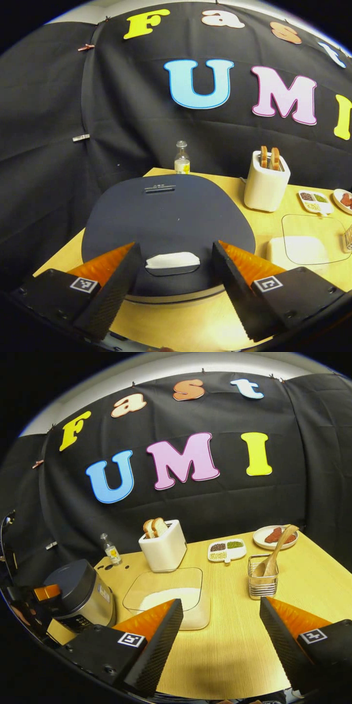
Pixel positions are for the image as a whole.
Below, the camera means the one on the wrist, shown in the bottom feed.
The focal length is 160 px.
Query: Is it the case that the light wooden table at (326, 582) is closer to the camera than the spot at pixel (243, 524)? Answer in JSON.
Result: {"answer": true}
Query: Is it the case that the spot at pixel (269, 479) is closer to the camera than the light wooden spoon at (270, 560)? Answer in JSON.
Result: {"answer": false}
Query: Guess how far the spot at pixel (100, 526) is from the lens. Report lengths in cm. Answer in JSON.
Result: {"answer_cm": 91.0}
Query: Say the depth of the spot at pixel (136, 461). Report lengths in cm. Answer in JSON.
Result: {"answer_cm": 77.5}
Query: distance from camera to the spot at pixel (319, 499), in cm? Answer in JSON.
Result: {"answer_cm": 67.3}
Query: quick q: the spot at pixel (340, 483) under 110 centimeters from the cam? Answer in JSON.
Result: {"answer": true}
